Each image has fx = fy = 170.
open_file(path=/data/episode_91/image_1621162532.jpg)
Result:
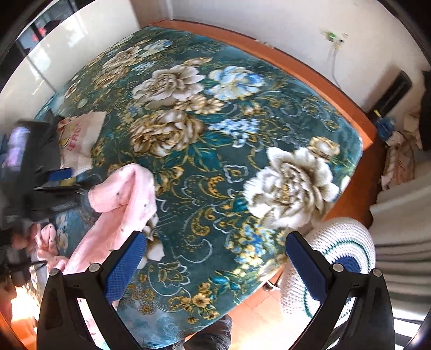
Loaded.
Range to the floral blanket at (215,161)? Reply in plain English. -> Close to 399 mm.
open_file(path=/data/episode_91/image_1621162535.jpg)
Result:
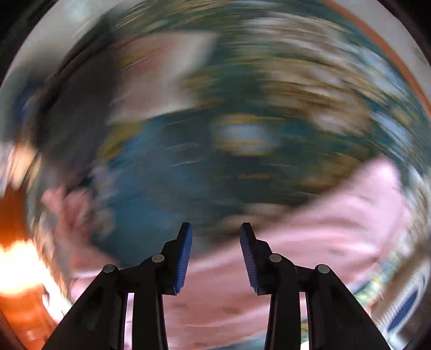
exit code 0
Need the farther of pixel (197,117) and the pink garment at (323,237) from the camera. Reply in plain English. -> That would be pixel (197,117).
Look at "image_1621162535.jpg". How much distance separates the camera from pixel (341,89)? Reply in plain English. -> 231 mm from the camera.
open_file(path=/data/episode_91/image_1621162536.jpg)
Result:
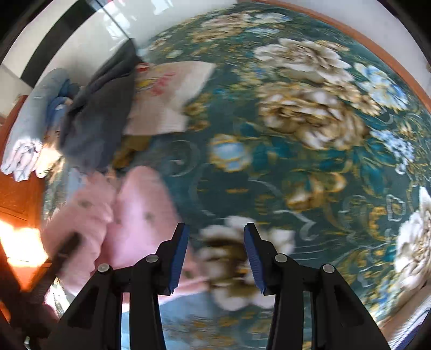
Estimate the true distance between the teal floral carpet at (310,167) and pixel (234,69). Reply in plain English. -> Somewhere around 339 mm.
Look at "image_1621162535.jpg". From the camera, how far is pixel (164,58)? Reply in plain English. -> 239 mm or so.
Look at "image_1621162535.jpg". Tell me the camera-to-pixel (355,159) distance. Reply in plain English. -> 220 mm, roughly.
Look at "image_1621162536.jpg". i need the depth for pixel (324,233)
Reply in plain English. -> About 204 mm.
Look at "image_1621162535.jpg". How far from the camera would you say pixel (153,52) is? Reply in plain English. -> I'd estimate 235 mm.
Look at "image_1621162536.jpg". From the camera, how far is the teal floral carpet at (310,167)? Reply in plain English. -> 242 mm, roughly.
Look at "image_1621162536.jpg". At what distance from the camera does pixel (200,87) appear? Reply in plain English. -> It's about 372 mm away.
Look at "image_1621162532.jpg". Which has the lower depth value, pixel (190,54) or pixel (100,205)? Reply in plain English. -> That's pixel (100,205).
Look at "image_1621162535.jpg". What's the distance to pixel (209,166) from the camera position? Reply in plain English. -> 275 mm or so.
